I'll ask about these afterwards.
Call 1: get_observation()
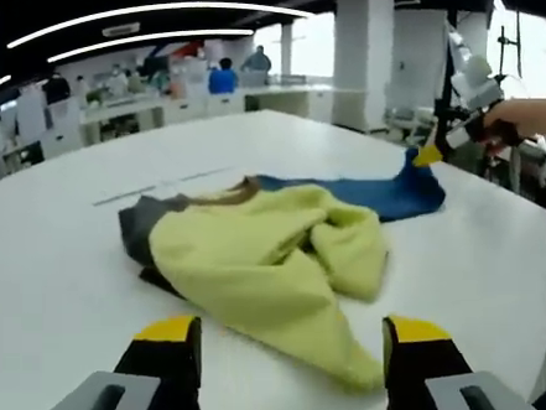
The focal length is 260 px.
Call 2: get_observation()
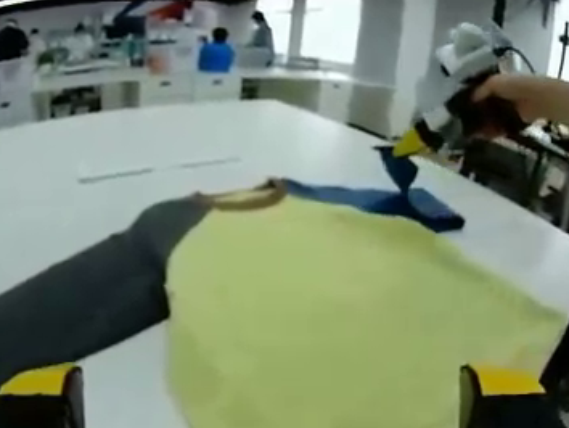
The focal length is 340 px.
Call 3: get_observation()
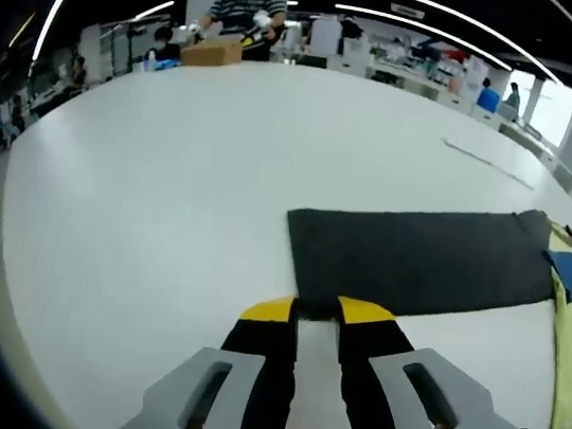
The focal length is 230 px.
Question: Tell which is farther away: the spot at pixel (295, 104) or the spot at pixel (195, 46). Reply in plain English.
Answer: Farther: the spot at pixel (195, 46)

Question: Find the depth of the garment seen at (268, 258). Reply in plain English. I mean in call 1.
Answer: About 0.23 metres.

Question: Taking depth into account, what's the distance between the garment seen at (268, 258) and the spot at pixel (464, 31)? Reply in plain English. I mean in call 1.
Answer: Estimated: 5.08 metres.

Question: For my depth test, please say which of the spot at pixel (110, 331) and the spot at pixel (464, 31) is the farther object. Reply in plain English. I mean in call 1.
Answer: Probably the spot at pixel (464, 31).

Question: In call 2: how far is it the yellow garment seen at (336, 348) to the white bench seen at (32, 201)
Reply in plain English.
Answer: The distance is about 0.45 metres.

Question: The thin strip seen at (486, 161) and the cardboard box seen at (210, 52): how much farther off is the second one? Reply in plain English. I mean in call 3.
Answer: Something like 0.42 metres.

